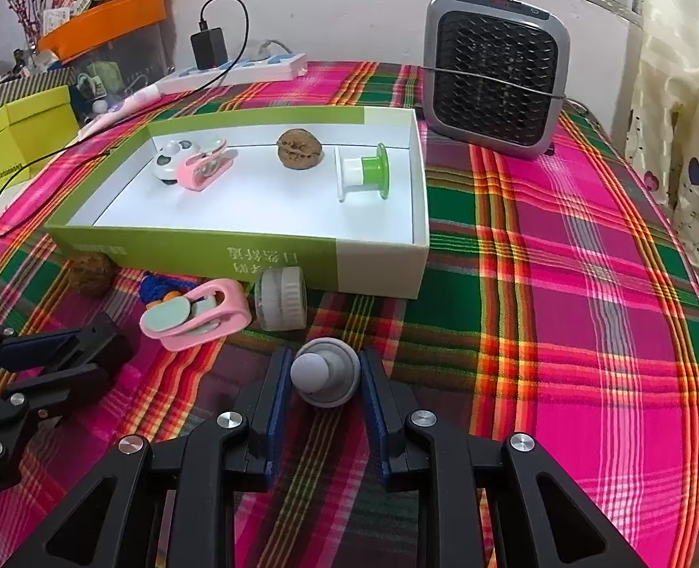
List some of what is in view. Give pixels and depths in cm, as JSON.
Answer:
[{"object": "box", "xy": [271, 258], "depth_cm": 14.3}, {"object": "grey roll", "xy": [280, 298], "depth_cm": 12.6}, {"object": "grey heater", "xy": [495, 76], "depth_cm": 19.3}, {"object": "plaid tablecloth", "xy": [565, 317], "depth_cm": 14.5}, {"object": "small grey knob", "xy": [324, 378], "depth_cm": 10.0}]

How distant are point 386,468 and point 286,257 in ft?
0.32

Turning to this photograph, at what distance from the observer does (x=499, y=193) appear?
20.6 centimetres

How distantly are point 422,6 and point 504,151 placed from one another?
37.9 cm

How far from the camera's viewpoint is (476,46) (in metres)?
0.18

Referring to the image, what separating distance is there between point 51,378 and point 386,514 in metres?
0.15

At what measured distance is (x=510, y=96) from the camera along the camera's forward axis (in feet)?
0.65

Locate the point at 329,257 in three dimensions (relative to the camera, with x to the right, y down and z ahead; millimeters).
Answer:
(-8, -11, 138)

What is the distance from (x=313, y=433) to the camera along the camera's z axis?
4.59 inches

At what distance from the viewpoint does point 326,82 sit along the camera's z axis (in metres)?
0.37

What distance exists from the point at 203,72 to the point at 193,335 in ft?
1.49

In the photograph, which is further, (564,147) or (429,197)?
(564,147)

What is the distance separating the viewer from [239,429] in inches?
2.91

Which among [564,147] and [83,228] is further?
[564,147]

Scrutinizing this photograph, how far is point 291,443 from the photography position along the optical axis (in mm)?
114

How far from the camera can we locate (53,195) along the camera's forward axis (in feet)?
0.80

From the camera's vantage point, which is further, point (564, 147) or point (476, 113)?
point (564, 147)

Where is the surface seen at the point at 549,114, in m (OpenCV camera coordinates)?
(0.156, -0.127, 0.193)
